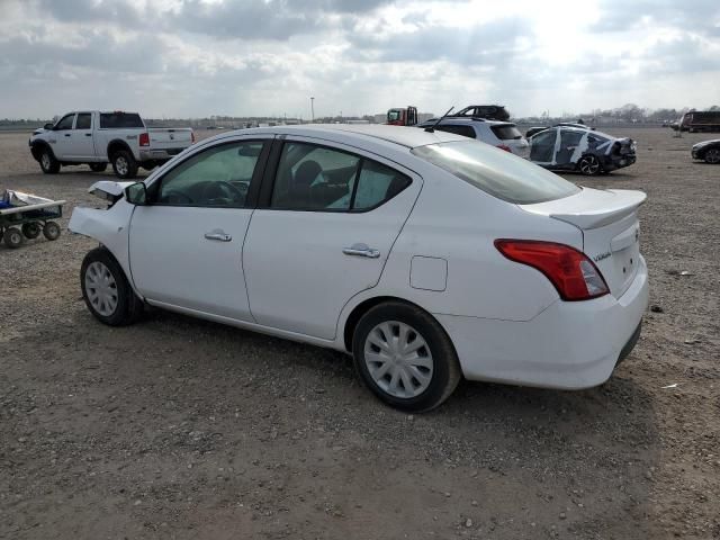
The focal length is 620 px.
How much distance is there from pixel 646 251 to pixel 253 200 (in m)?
5.82

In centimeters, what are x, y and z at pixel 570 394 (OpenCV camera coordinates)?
(130, 77, 386)

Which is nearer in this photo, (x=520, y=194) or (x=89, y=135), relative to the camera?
(x=520, y=194)

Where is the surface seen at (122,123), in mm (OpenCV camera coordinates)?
(-6739, -4158, 17688)

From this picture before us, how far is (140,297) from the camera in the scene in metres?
4.86

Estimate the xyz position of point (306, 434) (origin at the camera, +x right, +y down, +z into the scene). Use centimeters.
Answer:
(-30, 91, 346)

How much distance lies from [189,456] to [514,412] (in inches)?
72.9

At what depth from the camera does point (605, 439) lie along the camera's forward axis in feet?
11.1

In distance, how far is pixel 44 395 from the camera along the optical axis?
3932 mm

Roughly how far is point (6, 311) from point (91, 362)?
1.76m

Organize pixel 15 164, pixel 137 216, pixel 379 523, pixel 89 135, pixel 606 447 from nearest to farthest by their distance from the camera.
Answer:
pixel 379 523 < pixel 606 447 < pixel 137 216 < pixel 89 135 < pixel 15 164

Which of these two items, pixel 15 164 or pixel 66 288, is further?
pixel 15 164

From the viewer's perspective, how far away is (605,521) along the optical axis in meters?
2.73

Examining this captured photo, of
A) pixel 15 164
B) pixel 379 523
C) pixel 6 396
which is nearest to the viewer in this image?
pixel 379 523

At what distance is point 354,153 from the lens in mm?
3719

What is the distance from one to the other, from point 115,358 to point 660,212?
1018 centimetres

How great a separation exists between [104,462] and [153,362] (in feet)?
4.09

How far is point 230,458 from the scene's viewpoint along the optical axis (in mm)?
3232

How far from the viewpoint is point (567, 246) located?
3.04m

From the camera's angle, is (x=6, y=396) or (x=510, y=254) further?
(x=6, y=396)

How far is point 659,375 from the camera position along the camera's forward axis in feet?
13.6

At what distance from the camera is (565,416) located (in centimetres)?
361

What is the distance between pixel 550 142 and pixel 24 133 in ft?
203
